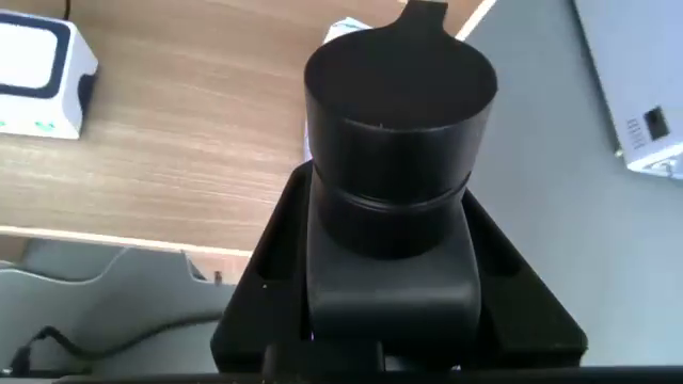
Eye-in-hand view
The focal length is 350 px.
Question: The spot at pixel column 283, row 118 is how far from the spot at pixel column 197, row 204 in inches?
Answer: 6.5

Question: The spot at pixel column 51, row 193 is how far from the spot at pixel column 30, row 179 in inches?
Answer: 1.0

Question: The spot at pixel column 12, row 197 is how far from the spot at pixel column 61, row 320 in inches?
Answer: 31.3

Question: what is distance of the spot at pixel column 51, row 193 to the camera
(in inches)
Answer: 14.7

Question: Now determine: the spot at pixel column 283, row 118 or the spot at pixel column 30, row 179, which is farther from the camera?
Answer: spot at pixel column 283, row 118

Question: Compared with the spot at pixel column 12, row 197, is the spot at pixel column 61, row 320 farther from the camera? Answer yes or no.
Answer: Yes

